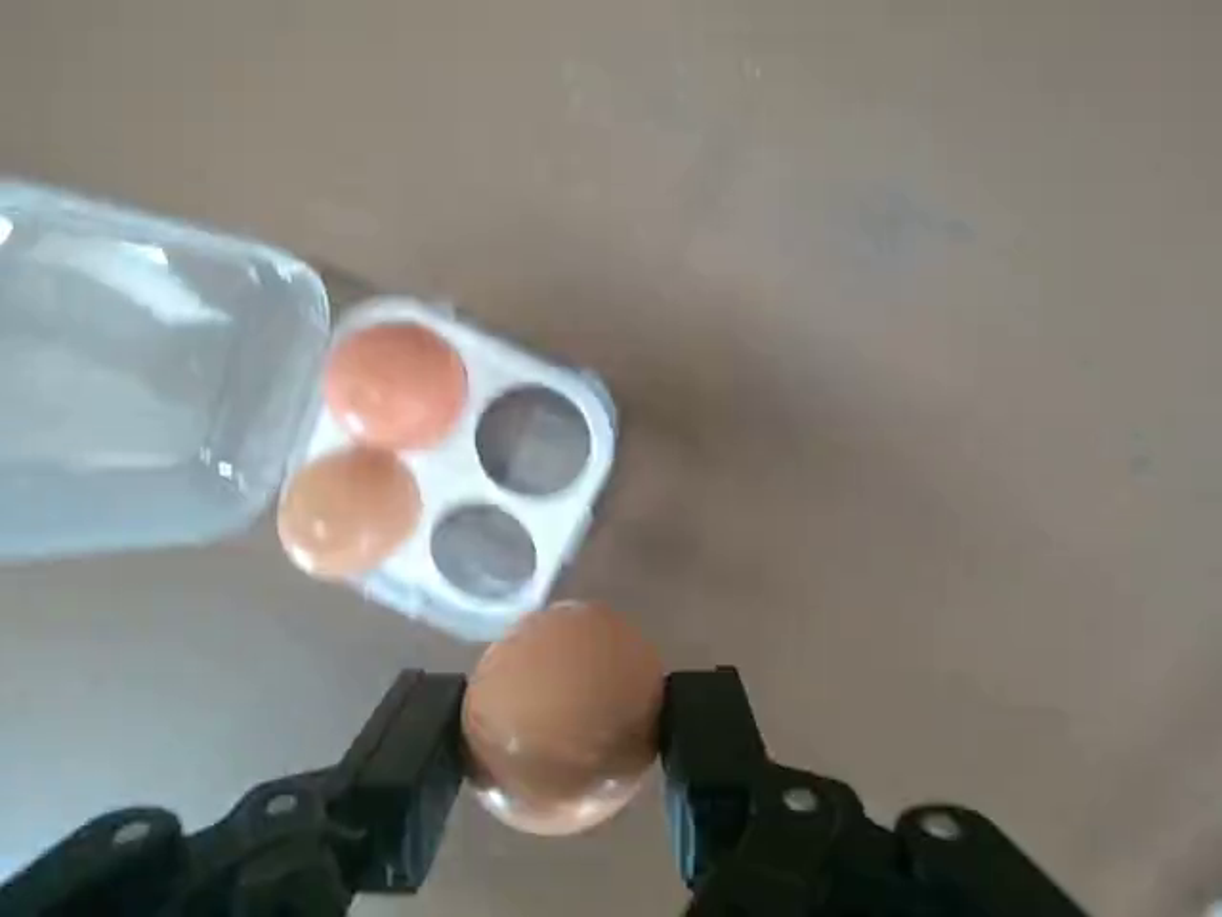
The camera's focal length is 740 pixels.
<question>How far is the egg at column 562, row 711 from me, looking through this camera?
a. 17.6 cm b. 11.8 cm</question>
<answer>b</answer>
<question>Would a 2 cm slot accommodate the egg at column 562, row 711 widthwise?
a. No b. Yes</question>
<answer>a</answer>
